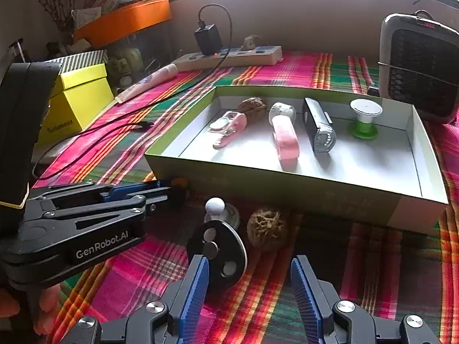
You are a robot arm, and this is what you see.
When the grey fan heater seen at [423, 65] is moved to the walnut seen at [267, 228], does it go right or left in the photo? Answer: left
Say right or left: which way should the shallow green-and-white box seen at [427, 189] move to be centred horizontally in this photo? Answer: left
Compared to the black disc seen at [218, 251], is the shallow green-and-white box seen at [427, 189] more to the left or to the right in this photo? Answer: right
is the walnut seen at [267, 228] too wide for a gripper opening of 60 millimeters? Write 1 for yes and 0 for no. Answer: 0
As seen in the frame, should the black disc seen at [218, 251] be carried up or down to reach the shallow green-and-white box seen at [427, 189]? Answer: up
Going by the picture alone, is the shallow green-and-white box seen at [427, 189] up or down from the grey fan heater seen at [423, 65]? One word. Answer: down
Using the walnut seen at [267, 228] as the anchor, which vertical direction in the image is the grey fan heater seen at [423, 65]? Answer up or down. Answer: up
